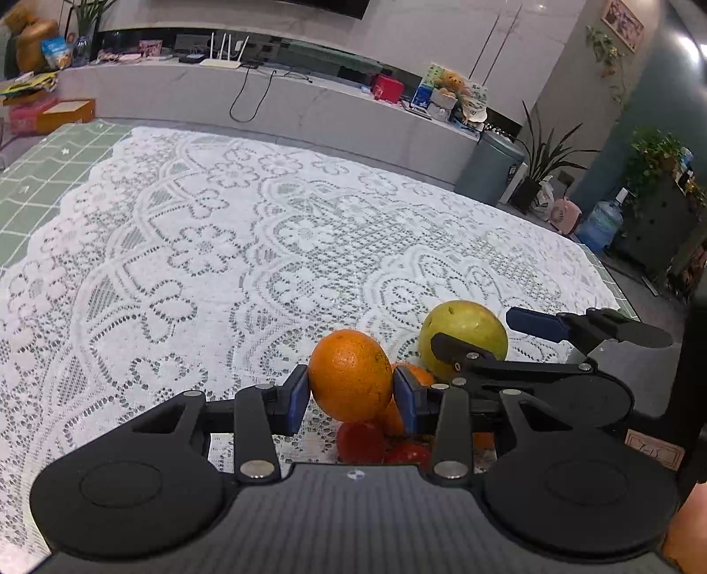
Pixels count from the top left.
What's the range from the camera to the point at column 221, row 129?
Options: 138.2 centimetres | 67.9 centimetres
138.2 centimetres
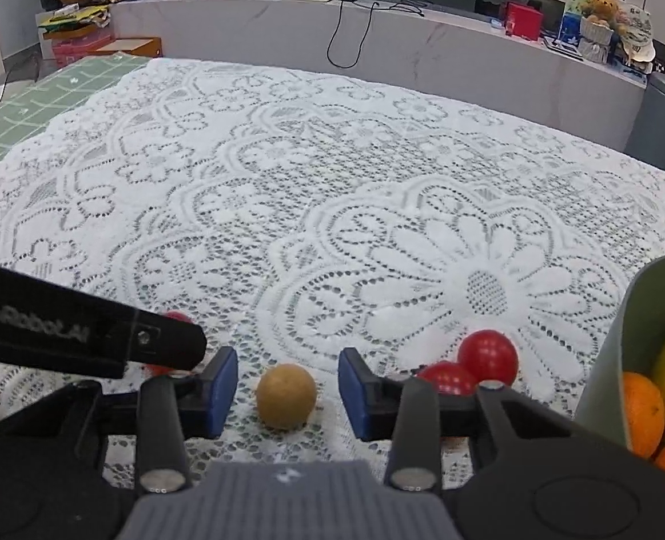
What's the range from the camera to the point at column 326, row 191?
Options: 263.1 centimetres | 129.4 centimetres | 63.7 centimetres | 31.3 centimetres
31.3 centimetres
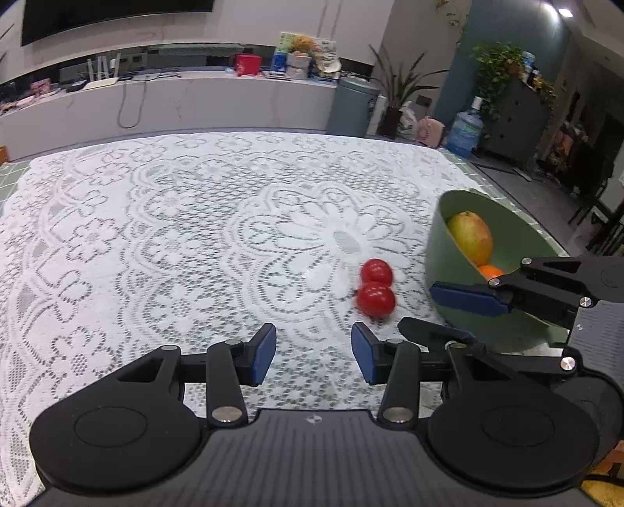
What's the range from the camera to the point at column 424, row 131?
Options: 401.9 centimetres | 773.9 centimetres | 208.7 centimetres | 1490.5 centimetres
208.7 centimetres
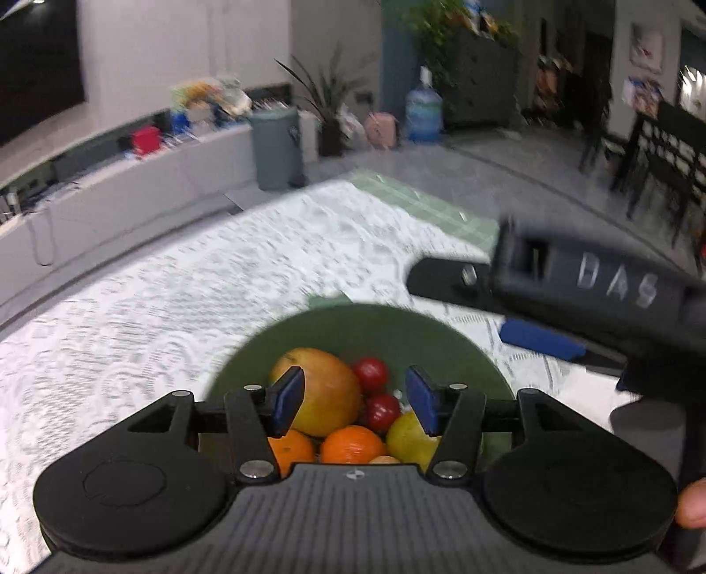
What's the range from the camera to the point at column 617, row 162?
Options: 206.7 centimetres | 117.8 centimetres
206.7 centimetres
